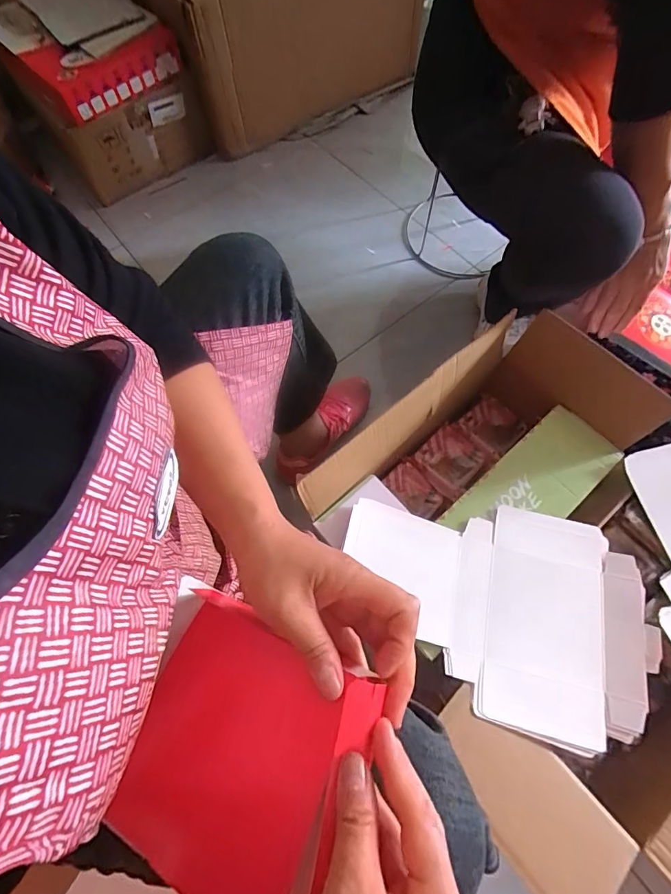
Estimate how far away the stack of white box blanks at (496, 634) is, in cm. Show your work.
Opposite edges: (354, 560), (634, 560)
Real size ≈ 33.4 cm
Size in pixels = 634 - 354 = 280 px
Focal length ≈ 430 px
Depth = focal length * real size / size in pixels = 430 * 33.4 / 280 = 51.3 cm
